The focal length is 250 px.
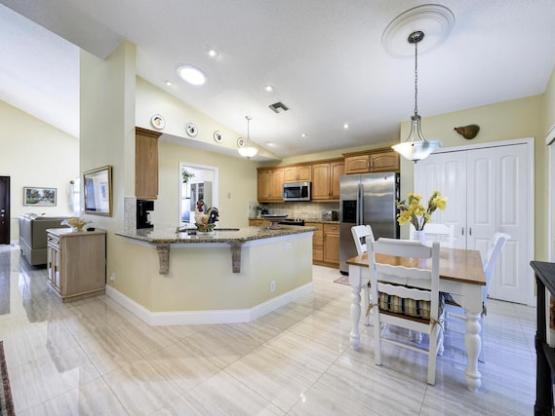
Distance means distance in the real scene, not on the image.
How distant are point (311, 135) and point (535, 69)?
2.99 metres

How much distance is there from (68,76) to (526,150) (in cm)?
735

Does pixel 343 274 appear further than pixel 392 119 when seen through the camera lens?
Yes

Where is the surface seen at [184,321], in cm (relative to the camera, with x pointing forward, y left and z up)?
(258, 96, -118)

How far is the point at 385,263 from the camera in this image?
2.06m

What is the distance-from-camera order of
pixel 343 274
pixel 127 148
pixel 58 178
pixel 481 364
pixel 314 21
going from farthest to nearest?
pixel 58 178
pixel 343 274
pixel 127 148
pixel 314 21
pixel 481 364

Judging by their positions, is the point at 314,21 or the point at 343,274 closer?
the point at 314,21

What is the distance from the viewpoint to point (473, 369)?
171 cm

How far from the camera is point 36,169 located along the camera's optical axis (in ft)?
24.3

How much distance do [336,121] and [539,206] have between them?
282cm

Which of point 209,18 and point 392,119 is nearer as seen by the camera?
point 209,18

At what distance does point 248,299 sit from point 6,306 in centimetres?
295

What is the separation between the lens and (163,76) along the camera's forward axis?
360 cm

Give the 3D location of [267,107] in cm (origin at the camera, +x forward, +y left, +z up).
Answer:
(405, 16, 162)

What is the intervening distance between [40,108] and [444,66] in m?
8.91

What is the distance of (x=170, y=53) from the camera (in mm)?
3139

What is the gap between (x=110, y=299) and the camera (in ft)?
10.7

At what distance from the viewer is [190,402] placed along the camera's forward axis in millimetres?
1562

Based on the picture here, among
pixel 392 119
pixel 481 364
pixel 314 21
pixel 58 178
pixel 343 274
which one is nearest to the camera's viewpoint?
pixel 481 364

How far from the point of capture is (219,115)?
449 centimetres

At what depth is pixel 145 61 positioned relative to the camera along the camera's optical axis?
3.37 metres

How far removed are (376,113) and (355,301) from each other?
2.88m

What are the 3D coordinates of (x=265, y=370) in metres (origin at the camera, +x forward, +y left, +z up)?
(1.88, 0.09, -1.21)
